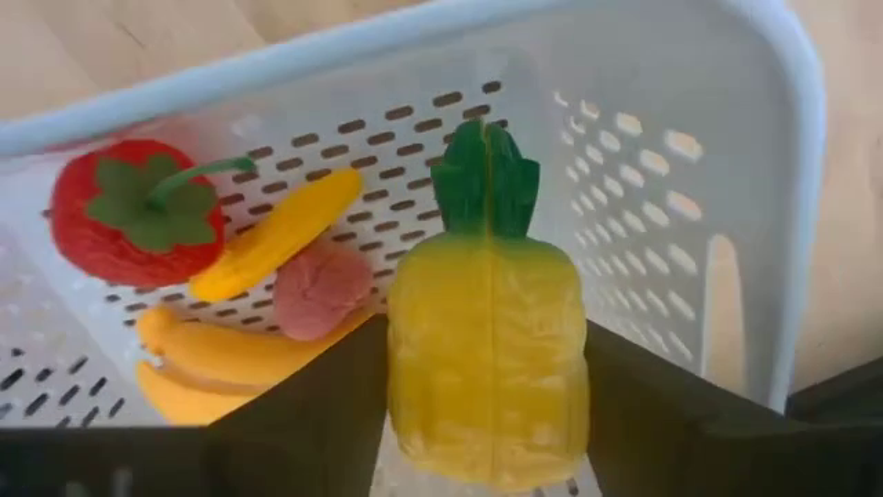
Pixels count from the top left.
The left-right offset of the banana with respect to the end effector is 85 millimeters to the left.
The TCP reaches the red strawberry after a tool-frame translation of 86 millimeters to the left, 26 millimeters up and 10 millimeters forward.
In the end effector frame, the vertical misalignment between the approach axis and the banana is 29 millimeters down.
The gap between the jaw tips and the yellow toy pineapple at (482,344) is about 26 millimeters.
